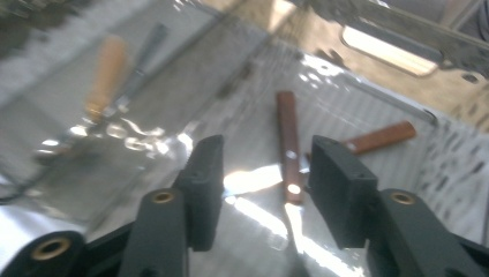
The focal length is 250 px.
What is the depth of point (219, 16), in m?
0.18
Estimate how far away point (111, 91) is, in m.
0.23
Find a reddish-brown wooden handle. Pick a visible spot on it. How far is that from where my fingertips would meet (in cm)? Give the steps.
Where the fingertips would meet: at (264, 153), depth ≈ 11.2 cm
Reddish-brown wooden handle: at (286, 98), depth ≈ 21.4 cm
Forward = object depth - fingertip depth = 21.4 - 11.2 = 10.2 cm
Right of the fingertips ≈ 2.7 cm
Down from the fingertips ≈ -4.1 cm
Total distance = √(forward² + right² + down²) = √(10.2² + 2.7² + (-4.1)²) = 11.3 cm
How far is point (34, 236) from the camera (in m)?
0.17
